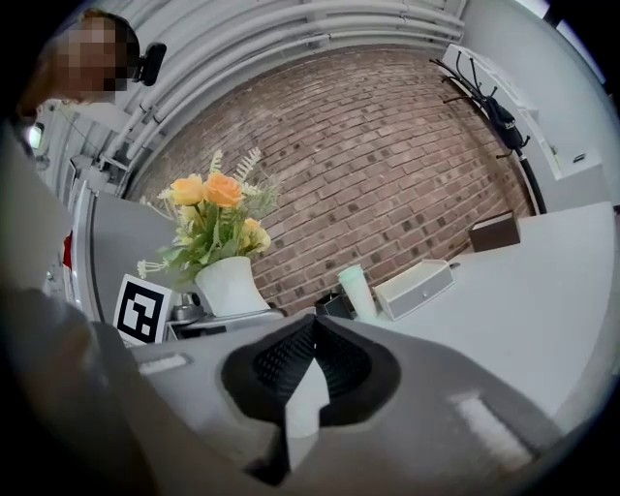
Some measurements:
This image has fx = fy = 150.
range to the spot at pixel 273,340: 0.063m
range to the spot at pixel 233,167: 0.725m
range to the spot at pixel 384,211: 0.608m
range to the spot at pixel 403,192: 0.597m
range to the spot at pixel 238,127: 0.740m
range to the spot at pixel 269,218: 0.680m
